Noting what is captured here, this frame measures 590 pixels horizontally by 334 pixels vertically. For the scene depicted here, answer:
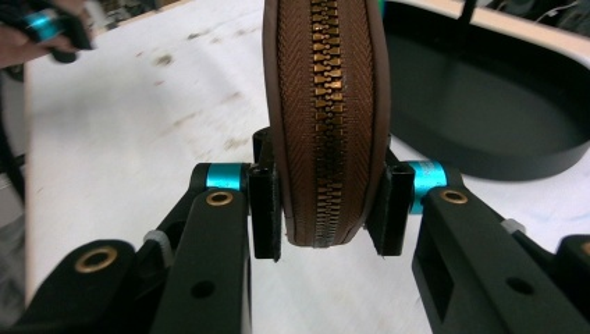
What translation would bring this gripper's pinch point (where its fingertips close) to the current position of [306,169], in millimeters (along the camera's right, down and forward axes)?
(-5, -6, -30)

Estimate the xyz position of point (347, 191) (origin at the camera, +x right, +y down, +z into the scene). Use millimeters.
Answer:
(15, 7, 86)

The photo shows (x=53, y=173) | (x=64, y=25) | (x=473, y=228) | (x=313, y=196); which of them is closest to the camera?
(x=473, y=228)

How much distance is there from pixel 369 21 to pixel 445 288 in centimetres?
6.9

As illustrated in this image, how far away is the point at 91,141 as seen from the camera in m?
0.31

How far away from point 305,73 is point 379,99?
0.066 ft

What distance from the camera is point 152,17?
0.51 meters

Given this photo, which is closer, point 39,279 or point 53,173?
point 39,279

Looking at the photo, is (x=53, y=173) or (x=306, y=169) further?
(x=53, y=173)

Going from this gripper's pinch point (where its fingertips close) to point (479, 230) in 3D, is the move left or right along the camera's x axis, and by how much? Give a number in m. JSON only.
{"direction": "right", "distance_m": 0.030}

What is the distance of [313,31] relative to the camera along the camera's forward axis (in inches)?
2.96

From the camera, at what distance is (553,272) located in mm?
61

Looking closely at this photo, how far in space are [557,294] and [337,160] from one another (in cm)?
5.0

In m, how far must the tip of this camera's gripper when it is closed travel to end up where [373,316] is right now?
0.10

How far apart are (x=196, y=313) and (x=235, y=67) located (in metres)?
0.35

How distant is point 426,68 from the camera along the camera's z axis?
0.31 m

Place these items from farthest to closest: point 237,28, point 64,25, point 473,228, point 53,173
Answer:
point 237,28
point 53,173
point 64,25
point 473,228

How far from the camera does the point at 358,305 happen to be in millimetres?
174

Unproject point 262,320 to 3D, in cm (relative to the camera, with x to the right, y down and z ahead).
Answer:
(-1.9, 8.9, 17.5)

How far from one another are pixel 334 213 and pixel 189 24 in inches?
18.95

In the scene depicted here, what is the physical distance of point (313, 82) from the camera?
76 millimetres

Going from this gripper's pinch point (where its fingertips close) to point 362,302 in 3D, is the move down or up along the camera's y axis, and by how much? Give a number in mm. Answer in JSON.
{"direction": "down", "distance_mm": 72}

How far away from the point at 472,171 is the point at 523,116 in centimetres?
8.7

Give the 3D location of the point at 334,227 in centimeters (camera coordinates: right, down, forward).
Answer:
(1.2, 1.9, 9.4)

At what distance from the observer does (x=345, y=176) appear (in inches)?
3.30

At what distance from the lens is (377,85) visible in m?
0.08

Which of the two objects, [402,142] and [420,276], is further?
[402,142]
